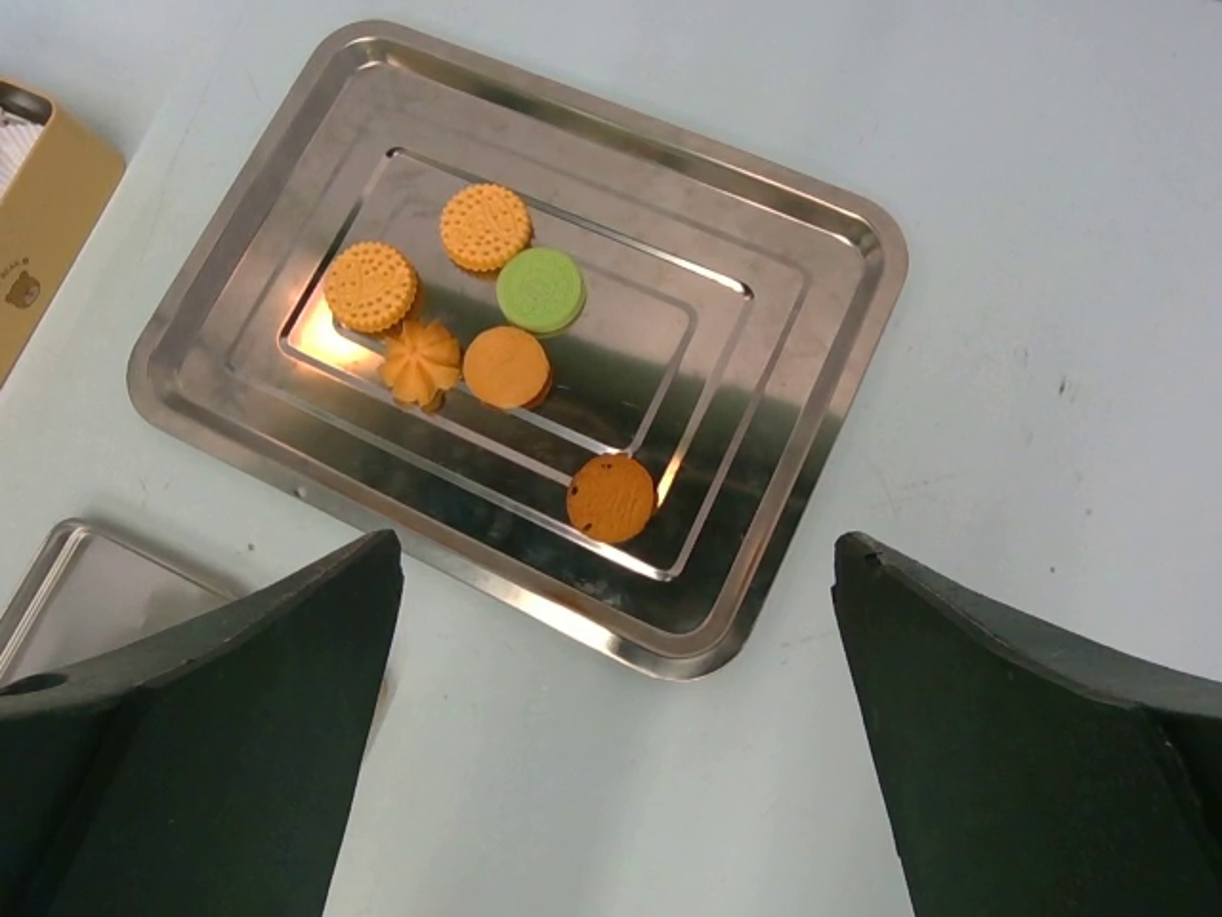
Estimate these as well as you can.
Should the robot plan a narrower path for the orange cookie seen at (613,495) than for the small steel tray seen at (745,281)?
=> yes
Which would take fewer copies to span the length of a table: the small steel tray seen at (745,281) or the orange cookie?
=> the small steel tray
